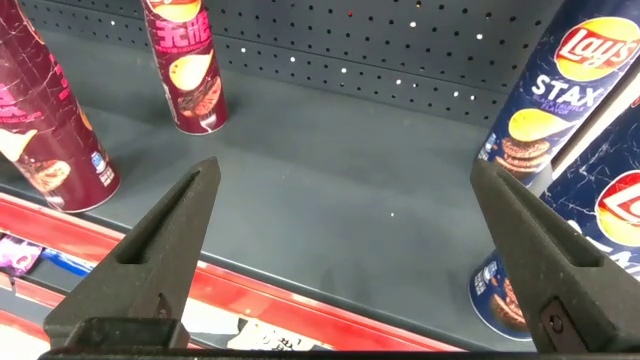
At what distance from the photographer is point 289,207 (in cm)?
32.6

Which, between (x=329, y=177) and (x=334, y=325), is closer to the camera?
(x=334, y=325)

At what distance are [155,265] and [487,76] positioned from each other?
1.376ft

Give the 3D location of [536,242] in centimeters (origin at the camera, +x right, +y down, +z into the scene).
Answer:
(5.8, 1.6, 8.7)

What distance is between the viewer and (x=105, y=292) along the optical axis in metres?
0.07

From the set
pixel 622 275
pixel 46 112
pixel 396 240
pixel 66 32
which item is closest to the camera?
pixel 622 275

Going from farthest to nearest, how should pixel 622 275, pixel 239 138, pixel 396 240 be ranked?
1. pixel 239 138
2. pixel 396 240
3. pixel 622 275

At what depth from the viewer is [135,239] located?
82 millimetres

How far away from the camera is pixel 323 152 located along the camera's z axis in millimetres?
384

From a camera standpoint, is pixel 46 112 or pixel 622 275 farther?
pixel 46 112

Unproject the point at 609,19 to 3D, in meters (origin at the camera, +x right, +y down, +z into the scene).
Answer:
(0.206, -0.114, 0.232)

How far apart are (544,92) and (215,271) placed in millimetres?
320

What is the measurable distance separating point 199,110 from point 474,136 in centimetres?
33.7

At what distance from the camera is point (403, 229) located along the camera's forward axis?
31.5cm

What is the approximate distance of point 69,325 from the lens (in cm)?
6.2

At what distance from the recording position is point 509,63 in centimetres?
37.1

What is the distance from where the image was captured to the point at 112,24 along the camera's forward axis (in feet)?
1.67

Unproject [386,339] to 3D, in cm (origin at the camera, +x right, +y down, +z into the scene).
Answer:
(5.3, 12.2, 25.4)

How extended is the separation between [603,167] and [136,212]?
34.7 centimetres

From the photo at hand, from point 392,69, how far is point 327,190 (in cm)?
19.1

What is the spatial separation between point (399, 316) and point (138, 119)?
0.37 m

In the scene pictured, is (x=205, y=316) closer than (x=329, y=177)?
No

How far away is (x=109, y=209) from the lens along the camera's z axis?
0.31 meters
